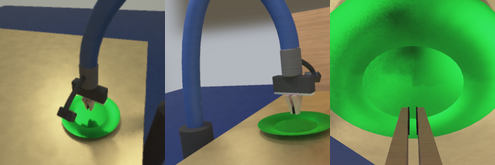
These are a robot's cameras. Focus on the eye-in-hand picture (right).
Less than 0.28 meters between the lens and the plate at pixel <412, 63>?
Yes.

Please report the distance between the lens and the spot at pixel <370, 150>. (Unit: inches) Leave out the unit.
10.6

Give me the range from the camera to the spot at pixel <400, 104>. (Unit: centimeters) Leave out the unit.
15.5

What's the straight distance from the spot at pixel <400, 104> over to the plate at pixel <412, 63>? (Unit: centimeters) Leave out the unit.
6.2

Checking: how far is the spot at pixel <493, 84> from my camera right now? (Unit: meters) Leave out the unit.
0.122

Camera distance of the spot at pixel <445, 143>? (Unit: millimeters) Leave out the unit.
247

